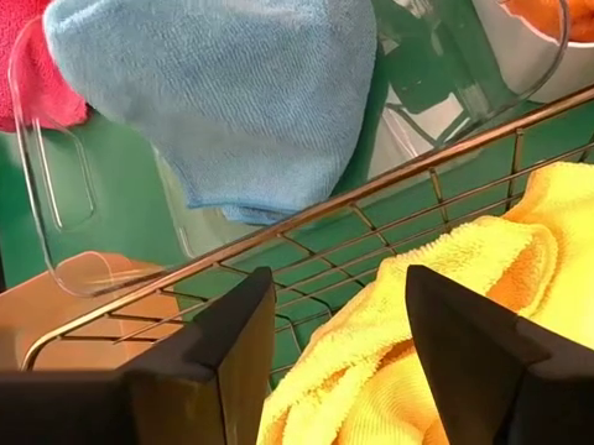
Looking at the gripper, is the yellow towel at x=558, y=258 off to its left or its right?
Hmm, right.
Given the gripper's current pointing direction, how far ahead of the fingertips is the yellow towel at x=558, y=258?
4.4 centimetres ahead.
